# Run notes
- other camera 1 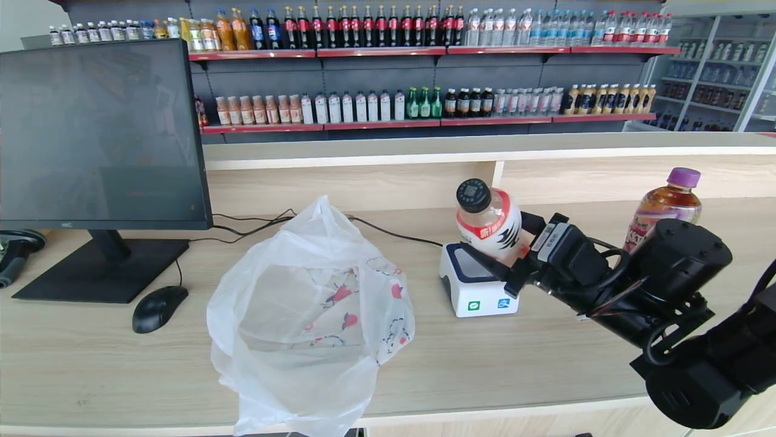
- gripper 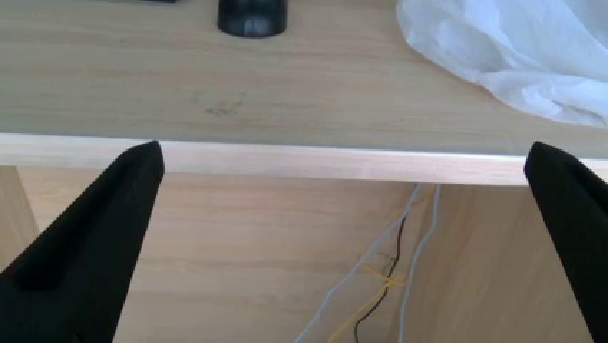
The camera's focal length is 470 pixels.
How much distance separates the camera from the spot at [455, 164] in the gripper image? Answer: ~0.237m
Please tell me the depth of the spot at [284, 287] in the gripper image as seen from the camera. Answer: ~1.031m
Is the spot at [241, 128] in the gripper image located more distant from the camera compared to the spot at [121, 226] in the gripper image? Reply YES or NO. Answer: YES
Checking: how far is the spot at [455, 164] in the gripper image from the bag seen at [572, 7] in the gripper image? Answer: ~0.119m
